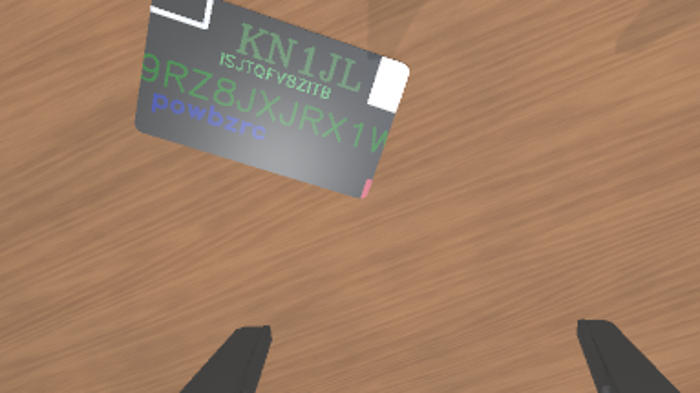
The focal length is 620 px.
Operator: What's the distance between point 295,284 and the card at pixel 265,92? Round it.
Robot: From point 295,284 to the card at pixel 265,92 it is 8 cm.
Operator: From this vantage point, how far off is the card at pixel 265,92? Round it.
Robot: Seen from the camera, the card at pixel 265,92 lies at a depth of 22 cm.
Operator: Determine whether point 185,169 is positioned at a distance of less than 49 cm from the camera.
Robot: Yes
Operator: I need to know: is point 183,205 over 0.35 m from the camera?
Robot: No
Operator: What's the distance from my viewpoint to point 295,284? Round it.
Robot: The camera sees point 295,284 at a depth of 25 cm.
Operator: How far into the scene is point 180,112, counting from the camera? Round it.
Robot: The depth of point 180,112 is 22 cm.
